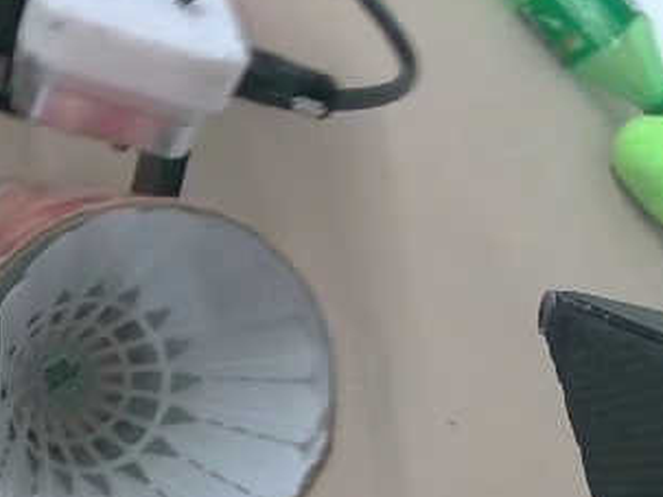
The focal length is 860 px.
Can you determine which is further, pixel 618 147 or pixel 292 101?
pixel 618 147

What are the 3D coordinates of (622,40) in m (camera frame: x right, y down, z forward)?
(0.194, -0.141, 0.622)

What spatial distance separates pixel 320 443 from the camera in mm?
161

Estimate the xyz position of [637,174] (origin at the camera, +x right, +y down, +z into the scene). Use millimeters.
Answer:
(195, -48, 597)

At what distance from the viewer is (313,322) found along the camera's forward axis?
0.163 meters

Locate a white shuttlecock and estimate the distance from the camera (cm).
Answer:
[145, 406], 17.2 cm

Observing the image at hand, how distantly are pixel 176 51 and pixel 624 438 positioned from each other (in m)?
0.116

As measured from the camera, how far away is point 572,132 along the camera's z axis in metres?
0.604

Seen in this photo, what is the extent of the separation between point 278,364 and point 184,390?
0.021m

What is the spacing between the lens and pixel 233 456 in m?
0.165

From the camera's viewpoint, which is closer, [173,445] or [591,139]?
[173,445]

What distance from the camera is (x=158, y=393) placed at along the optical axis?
6.76 inches

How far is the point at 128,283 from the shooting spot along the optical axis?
0.521 feet

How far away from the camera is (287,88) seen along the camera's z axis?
203 millimetres

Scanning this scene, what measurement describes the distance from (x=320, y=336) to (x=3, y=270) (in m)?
0.059

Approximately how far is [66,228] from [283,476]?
0.197 feet

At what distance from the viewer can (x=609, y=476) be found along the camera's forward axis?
96 mm
